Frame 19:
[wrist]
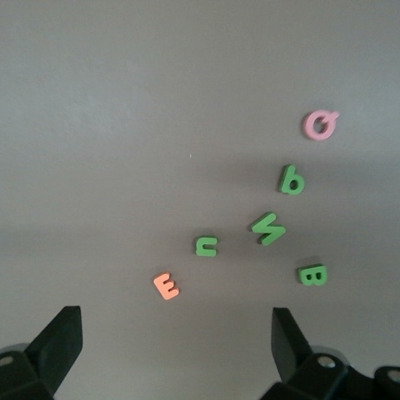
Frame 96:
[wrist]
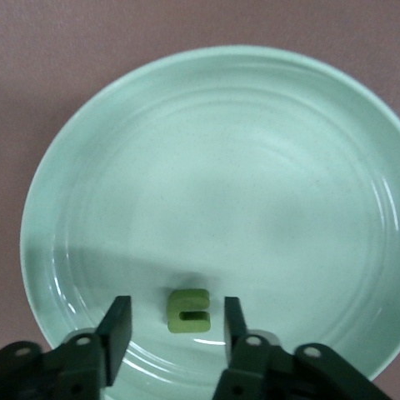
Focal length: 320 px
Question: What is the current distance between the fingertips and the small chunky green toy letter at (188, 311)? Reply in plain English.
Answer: 1.3 centimetres.

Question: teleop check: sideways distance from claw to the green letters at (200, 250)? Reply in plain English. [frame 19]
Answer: For the green letters at (200, 250): 1.4 centimetres right.

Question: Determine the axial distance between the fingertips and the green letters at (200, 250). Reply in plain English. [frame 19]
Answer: 22.2 centimetres forward.

